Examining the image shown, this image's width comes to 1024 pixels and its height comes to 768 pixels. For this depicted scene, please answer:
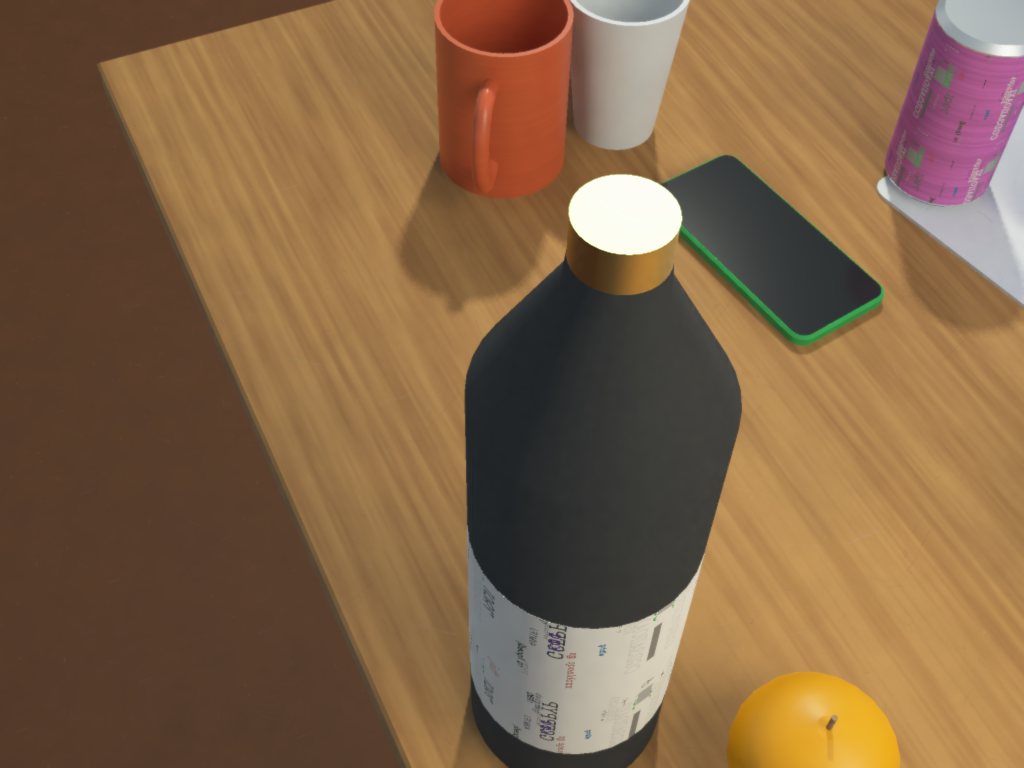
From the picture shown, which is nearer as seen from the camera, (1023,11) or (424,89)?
(1023,11)

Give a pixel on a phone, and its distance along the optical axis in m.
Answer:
[770,251], 0.742 m

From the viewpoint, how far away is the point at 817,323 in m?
0.708

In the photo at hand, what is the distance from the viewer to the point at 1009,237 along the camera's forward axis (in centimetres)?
76.1

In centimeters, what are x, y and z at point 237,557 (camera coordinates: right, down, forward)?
(-37.3, 23.6, 168.4)

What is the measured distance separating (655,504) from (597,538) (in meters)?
0.023

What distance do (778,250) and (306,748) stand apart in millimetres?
1028

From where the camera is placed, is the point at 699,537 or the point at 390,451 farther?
the point at 390,451

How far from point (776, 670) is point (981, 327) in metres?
0.260

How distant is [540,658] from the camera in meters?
0.453

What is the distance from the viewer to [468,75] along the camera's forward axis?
709 millimetres

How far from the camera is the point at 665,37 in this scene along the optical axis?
735 mm

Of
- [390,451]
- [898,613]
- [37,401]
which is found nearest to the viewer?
[898,613]

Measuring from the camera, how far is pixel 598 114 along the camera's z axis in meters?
0.784

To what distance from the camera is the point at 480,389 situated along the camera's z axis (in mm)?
382

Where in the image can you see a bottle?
[591,487]

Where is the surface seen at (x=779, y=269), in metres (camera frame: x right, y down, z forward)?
(0.158, -0.068, 0.733)

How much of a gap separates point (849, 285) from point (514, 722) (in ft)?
1.155

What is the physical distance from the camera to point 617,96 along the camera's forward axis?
76.6 cm
